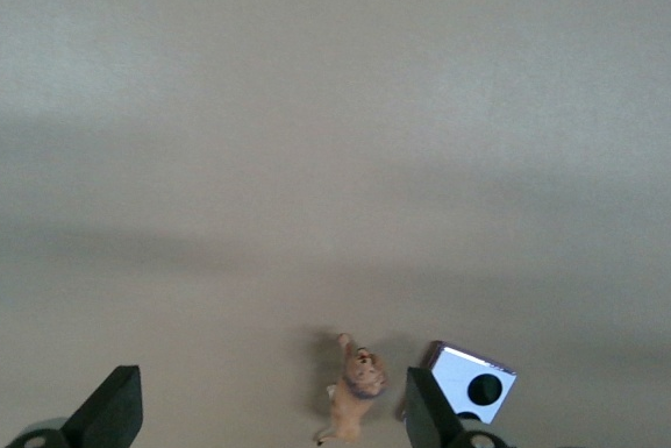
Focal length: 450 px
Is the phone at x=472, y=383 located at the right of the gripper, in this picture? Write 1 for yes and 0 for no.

1

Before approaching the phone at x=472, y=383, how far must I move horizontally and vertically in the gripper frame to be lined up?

15.9 centimeters to the right; 9.7 centimeters down

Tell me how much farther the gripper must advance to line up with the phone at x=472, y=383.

approx. 22.1 centimeters

